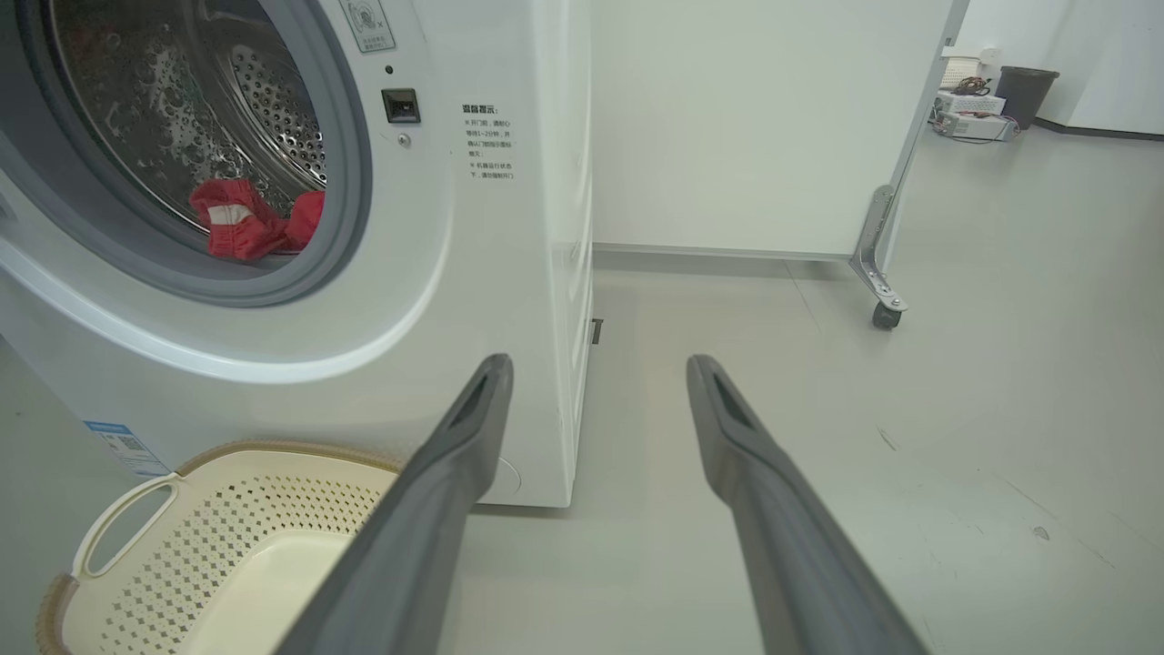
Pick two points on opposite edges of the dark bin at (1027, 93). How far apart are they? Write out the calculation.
Physical size ≈ 27.2 cm
Edge pixels: (1000, 78), (1042, 102)
Apparent size = √((1042 − 1000)² + (102 − 78)²) = 48 px
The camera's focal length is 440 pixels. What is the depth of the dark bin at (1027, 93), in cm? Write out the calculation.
Distance from the camera = focal length × physical size / apparent size = 440 × 27.2 / 48 = 249.3 cm
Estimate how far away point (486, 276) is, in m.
0.340
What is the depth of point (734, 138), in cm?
82.3
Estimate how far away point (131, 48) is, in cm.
49.2
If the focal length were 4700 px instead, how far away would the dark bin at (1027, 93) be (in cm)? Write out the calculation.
Distance from the camera = focal length × physical size / apparent size = 4700 × 27.2 / 48 = 2663.3 cm
